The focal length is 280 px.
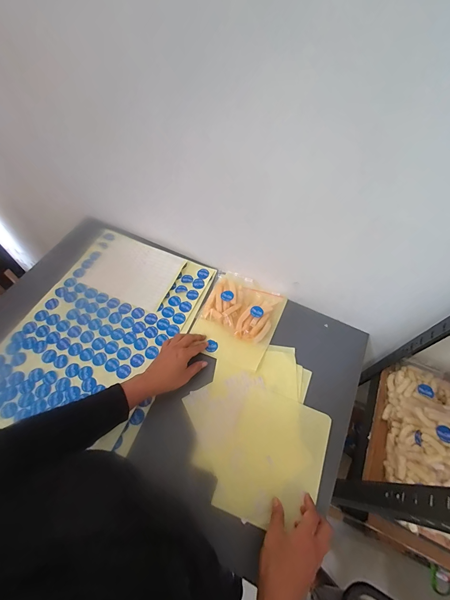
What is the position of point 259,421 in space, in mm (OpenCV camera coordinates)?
(64, 226, 526)

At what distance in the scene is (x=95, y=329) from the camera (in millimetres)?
598

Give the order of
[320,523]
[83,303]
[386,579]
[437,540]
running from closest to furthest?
[320,523]
[437,540]
[83,303]
[386,579]

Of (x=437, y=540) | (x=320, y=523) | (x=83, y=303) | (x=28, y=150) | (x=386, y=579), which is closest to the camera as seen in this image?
(x=320, y=523)

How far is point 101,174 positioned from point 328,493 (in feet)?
4.020

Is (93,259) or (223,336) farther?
(93,259)

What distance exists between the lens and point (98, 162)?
1.048m

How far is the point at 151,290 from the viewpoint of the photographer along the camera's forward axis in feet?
2.111

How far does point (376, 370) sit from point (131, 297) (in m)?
0.578

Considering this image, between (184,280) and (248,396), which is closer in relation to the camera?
(248,396)

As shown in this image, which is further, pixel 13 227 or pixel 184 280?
pixel 13 227

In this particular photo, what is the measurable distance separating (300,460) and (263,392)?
0.128 metres

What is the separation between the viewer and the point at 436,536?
461 mm

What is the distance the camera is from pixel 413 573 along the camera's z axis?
107.2 centimetres

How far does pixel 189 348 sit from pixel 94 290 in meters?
0.276

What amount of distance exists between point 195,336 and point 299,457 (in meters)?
0.288

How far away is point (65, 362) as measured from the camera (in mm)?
561

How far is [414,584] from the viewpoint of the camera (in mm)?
1048

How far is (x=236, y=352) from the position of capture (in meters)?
0.580

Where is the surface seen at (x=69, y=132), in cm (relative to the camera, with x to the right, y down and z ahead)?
(-49.2, -53.0, 89.6)

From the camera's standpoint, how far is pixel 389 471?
0.494 m

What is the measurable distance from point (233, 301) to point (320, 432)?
300 mm

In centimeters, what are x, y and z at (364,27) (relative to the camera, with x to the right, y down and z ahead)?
(23.7, -46.6, 48.3)
